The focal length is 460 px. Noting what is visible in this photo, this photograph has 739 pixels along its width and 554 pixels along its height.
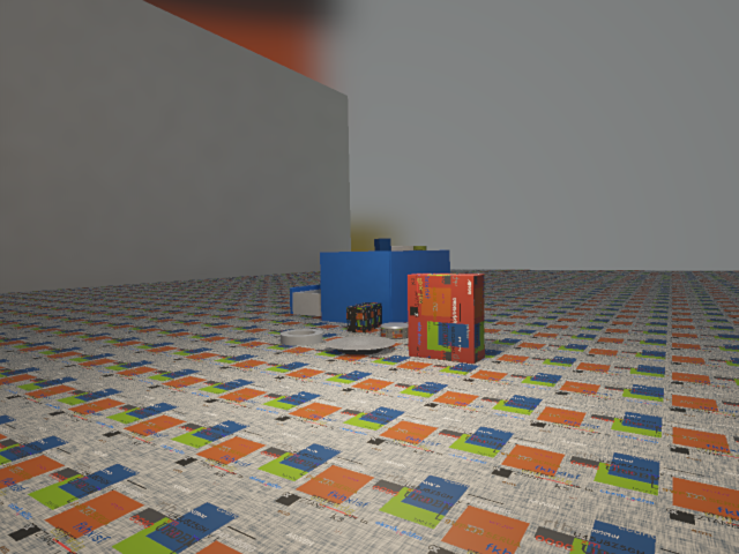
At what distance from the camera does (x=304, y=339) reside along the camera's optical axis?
121.1cm

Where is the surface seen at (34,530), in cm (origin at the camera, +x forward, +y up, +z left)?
(41.0, -22.5, 29.7)

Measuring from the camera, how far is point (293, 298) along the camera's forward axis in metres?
1.733

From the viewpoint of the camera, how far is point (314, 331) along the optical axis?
4.212ft

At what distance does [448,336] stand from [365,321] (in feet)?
1.371

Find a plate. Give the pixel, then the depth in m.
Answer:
(360, 344), 1.186 m

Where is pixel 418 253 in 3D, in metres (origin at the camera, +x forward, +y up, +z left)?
(1.647, 0.084, -0.175)

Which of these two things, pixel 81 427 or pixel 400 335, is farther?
pixel 400 335

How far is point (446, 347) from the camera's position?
101.1cm

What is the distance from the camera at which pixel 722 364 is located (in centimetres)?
94.1

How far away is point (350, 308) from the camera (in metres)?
1.398

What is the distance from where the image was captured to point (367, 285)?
1527mm

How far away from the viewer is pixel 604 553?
1.198 feet

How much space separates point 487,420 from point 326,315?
102.7 centimetres

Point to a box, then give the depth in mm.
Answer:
[446,316], 1007 mm

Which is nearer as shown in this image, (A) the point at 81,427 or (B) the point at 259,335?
(A) the point at 81,427

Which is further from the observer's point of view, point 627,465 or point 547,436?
point 547,436

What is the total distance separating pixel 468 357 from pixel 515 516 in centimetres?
57.3

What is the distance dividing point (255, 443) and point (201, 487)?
113mm

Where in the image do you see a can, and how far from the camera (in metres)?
[394, 330], 1.266 metres
